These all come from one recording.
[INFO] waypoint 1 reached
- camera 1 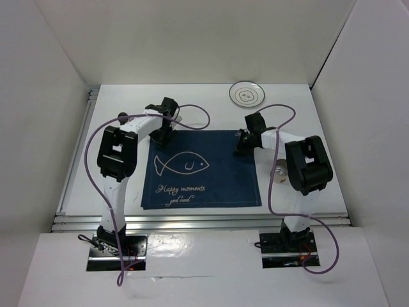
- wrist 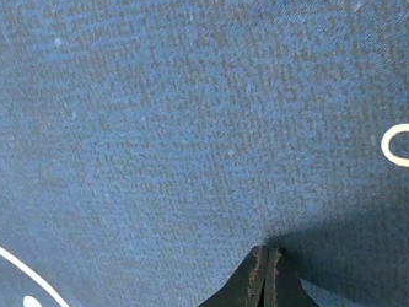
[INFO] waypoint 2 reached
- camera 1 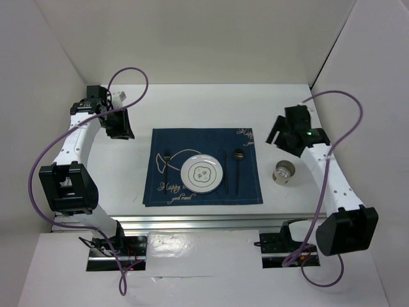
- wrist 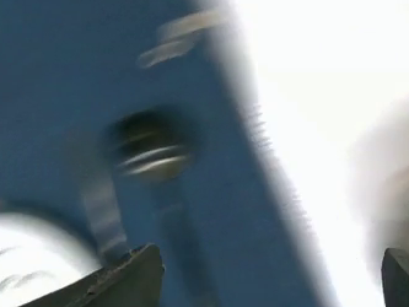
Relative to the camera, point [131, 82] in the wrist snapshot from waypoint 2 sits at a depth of 0.342 metres.
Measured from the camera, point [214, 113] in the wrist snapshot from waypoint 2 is 0.325 metres away.
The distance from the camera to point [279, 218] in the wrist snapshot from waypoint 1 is 0.133 metres.
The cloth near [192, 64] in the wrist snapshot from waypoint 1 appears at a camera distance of 0.129 metres.
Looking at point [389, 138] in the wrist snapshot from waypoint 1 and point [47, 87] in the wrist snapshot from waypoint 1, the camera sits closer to point [389, 138] in the wrist snapshot from waypoint 1.
